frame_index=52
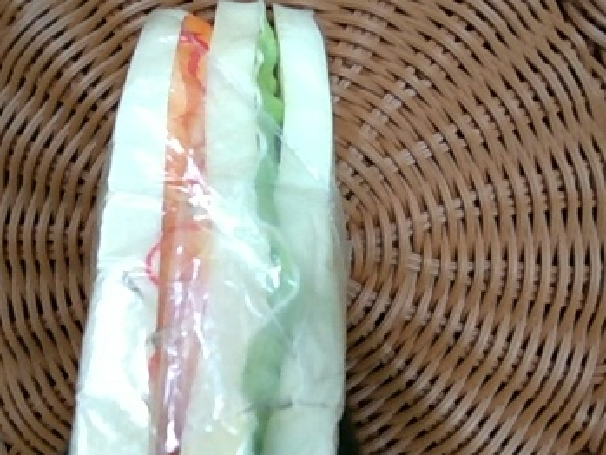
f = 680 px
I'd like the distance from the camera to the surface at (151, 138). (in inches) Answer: Close to 5.2 inches.
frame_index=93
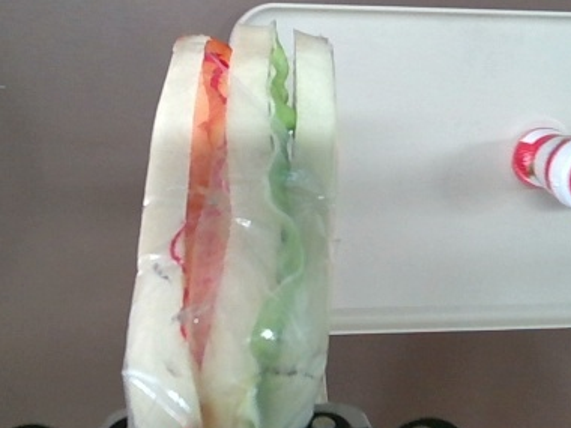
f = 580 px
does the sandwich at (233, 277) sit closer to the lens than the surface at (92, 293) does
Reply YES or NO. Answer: YES
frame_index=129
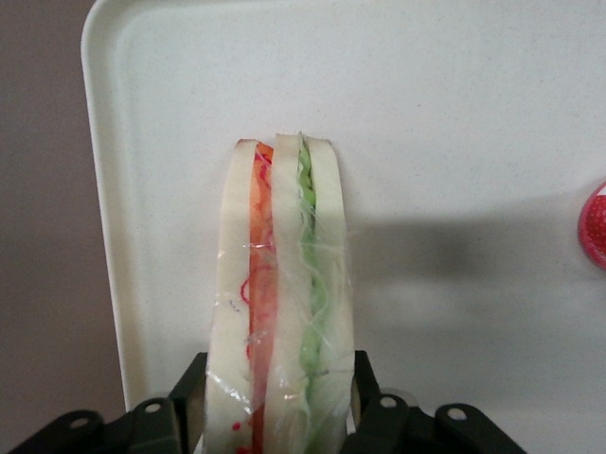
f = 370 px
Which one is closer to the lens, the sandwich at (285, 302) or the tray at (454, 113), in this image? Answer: The sandwich is closer.
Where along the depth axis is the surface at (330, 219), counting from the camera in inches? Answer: The surface at (330, 219) sits about 5.5 inches away.
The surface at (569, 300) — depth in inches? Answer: Around 6.9 inches.
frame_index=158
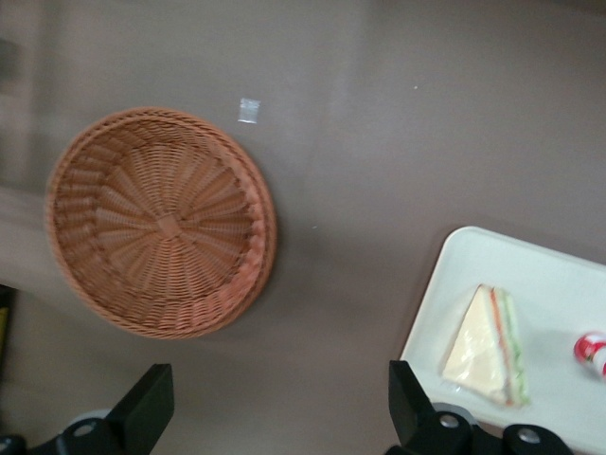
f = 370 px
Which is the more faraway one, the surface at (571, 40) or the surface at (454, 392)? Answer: I think the surface at (454, 392).
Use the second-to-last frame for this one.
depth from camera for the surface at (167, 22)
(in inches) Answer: I'd estimate 6.8 inches.
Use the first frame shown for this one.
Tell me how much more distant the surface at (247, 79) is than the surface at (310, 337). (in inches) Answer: 1.0 inches more distance.
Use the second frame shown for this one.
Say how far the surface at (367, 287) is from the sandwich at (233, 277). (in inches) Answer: Straight line: 14.9 inches.
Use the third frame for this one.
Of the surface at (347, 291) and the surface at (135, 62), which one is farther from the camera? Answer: The more distant is the surface at (135, 62).
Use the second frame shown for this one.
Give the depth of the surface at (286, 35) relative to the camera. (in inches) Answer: About 17.0 inches.
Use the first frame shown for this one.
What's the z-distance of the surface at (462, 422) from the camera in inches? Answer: I'd say 8.3 inches.
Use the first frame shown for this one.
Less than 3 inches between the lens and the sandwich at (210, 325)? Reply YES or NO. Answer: NO
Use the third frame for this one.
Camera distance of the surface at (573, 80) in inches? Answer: 6.3 inches.
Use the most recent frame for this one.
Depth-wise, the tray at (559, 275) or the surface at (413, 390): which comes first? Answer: The surface at (413, 390) is closer.
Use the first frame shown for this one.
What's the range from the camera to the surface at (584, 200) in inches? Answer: Estimated at 7.9 inches.
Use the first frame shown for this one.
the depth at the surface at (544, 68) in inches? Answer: The camera is 7.8 inches from the surface at (544, 68).
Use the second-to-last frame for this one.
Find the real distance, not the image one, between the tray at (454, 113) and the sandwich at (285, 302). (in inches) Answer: Around 4.6 inches, point to point.
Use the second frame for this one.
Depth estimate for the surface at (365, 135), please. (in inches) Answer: Depth: 18.1 inches.
